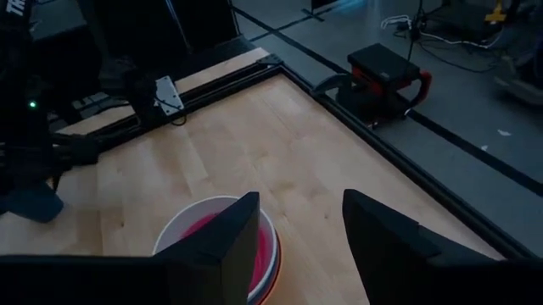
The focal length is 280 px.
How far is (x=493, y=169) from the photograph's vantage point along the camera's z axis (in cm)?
137.9

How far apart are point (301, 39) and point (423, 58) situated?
1147 mm

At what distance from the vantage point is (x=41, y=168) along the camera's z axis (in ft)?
1.39

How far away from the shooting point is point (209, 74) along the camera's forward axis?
804 mm

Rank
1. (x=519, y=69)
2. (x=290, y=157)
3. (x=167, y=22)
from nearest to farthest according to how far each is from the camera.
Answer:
1. (x=290, y=157)
2. (x=519, y=69)
3. (x=167, y=22)

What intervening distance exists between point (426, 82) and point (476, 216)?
54.40 inches

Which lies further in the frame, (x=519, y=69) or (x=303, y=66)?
(x=303, y=66)

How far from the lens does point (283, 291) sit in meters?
0.38

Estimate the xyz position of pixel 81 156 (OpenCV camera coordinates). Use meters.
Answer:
(-0.341, 0.004, 0.489)

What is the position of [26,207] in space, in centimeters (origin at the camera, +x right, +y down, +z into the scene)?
(-44.2, 9.5, 49.1)

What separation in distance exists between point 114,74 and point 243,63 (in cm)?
37.0

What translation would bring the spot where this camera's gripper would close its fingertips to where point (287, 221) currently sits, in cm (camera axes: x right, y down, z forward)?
(1.3, 9.2, 34.6)

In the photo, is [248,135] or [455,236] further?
[248,135]

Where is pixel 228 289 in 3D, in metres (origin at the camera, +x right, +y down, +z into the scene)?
(-0.010, 0.031, 0.064)

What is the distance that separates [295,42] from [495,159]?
1.95m

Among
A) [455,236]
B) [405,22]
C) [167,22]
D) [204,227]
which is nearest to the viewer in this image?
[204,227]

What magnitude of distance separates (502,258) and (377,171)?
8.15 inches

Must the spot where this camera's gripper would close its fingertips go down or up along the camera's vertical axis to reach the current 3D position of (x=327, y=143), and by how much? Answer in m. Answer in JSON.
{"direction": "up", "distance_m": 0.040}

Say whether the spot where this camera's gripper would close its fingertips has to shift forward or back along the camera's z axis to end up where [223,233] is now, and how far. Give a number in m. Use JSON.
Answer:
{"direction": "back", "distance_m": 0.039}

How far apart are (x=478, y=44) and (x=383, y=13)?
1059mm

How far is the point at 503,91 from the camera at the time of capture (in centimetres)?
175.7

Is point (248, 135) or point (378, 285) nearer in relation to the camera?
point (378, 285)

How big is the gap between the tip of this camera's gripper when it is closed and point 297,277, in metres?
0.32

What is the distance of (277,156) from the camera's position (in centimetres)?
55.9

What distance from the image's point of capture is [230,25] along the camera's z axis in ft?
8.59

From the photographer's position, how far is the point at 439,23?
2348 millimetres

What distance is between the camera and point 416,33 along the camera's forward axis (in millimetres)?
2435
